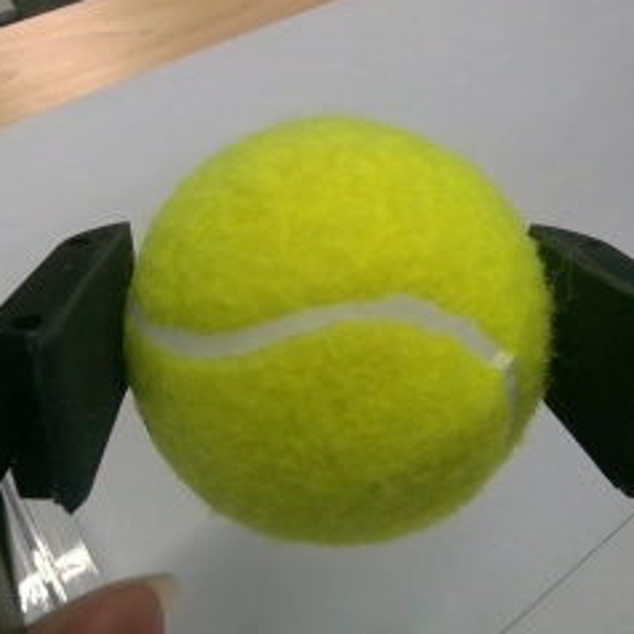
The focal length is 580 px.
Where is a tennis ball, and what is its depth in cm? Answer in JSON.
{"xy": [339, 310], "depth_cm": 7.9}
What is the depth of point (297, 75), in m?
0.304
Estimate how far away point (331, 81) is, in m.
0.305
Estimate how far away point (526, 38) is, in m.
0.336
